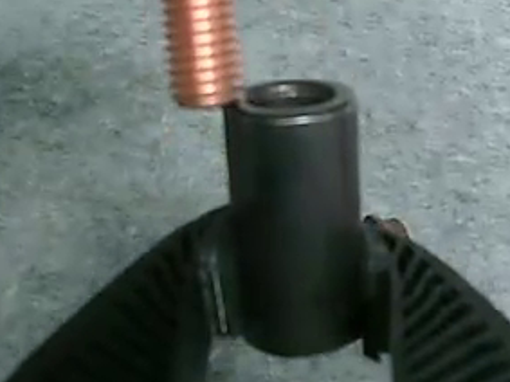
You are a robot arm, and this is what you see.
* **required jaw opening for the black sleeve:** 1.9 centimeters.
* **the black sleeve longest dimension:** 4.0 centimeters.
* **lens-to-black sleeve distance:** 11.1 centimeters.
